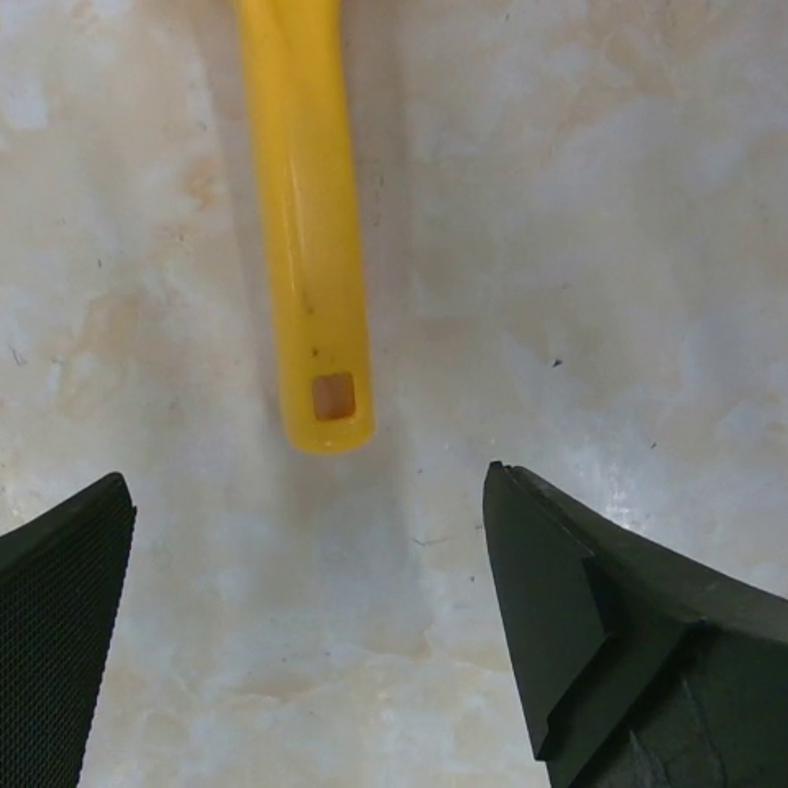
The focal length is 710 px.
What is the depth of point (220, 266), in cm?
19.9
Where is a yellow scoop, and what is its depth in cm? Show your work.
Pixel: (291, 41)
Opposite edges: (263, 228), (357, 220)
Apparent size = sqrt((357 - 263)^2 + (228 - 220)^2) = 94 px
Physical size ≈ 2.3 cm
Depth = focal length * physical size / apparent size = 710 * 2.3 / 94 = 17.4 cm
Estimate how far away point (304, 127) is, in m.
0.17
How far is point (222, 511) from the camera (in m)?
0.20
